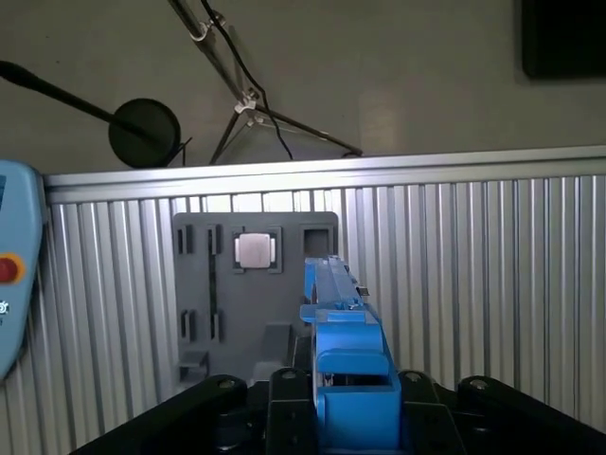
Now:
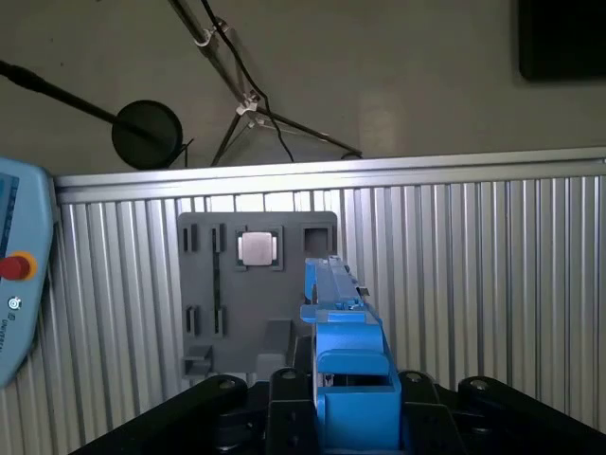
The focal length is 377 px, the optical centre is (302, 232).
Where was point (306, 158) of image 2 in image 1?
[305, 157]
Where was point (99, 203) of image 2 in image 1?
[91, 203]
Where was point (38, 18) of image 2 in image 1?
[33, 15]
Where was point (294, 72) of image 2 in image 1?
[293, 70]
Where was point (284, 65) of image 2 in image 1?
[283, 63]
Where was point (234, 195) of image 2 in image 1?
[231, 195]
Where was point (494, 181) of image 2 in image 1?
[501, 180]
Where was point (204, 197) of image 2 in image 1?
[200, 197]
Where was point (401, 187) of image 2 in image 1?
[404, 186]
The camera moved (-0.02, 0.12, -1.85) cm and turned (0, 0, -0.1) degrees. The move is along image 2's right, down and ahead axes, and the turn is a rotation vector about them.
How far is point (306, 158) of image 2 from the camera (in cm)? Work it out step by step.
Match in image 1: (305, 157)
Lens distortion: small
With the camera's turn undone = (305, 157) rotated by (0, 0, 0.1) degrees = (305, 157)
Shift in x = 305 − 306 = -1 px, too small to triangulate
Estimated depth ≈ 122.6 cm
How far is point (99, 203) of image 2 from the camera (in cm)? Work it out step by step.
Match in image 1: (91, 203)
Lens distortion: small
With the camera's turn undone = (91, 203) rotated by (0, 0, 0.1) degrees = (91, 203)
Shift in x = 91 − 99 = -8 px, too small to triangulate
Estimated depth ≈ 48.6 cm
